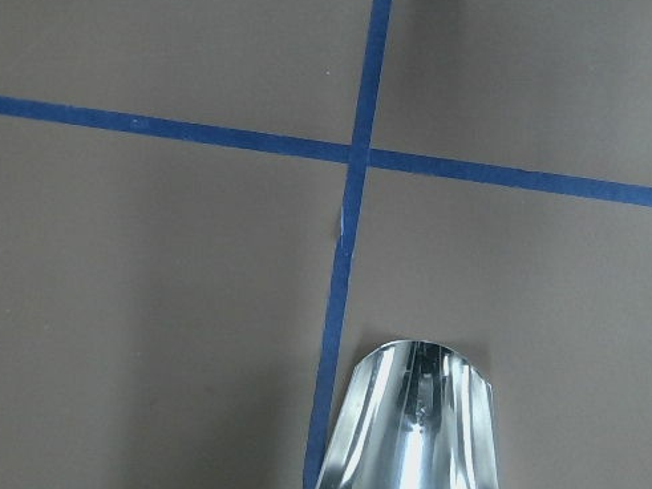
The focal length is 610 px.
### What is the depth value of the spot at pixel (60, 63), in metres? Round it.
0.35 m

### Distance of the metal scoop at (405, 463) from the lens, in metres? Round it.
0.31 m

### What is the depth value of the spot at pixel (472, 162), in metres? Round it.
0.33 m

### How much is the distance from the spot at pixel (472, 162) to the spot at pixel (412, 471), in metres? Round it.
0.16 m

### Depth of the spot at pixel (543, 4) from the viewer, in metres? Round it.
0.32 m

